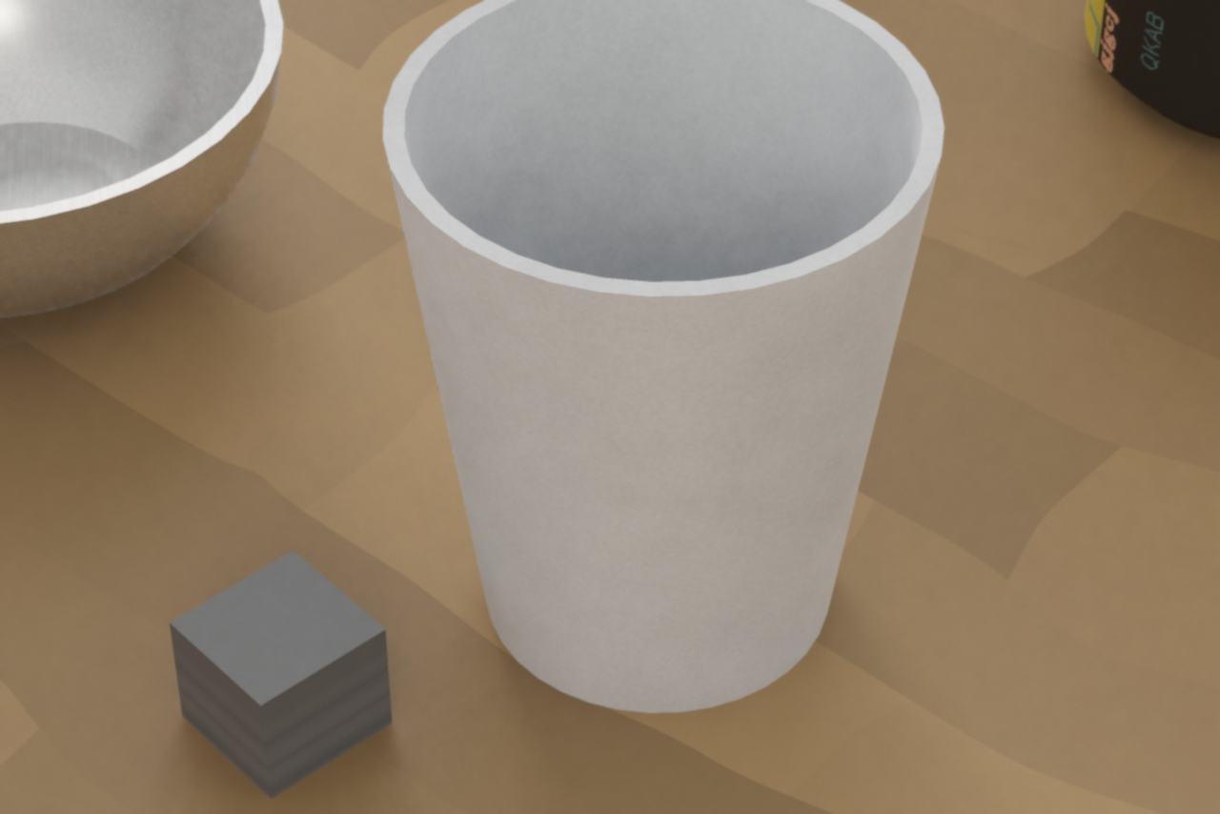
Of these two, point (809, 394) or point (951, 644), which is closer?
point (809, 394)

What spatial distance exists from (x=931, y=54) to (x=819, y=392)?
19.4 centimetres

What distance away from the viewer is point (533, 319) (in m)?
0.418

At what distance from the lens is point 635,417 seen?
1.402 feet

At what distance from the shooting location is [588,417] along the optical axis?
429 mm

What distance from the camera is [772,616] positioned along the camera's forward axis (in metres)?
0.469

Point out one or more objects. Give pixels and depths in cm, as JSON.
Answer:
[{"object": "block", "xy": [282, 673], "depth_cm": 45.7}]

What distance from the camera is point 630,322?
41.3 centimetres

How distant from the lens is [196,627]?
1.524ft

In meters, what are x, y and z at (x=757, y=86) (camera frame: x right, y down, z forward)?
(0.023, -0.049, 0.472)

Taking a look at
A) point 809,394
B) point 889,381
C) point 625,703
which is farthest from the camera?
point 889,381

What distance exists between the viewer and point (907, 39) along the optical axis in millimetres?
616

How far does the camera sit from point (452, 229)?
1.375 ft

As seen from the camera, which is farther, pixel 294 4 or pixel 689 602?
pixel 294 4

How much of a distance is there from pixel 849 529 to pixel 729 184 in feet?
0.212

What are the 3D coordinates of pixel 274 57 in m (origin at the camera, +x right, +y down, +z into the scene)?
(-0.059, -0.061, 0.540)

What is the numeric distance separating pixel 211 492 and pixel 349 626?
0.062 m

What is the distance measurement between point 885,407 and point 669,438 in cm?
11.0
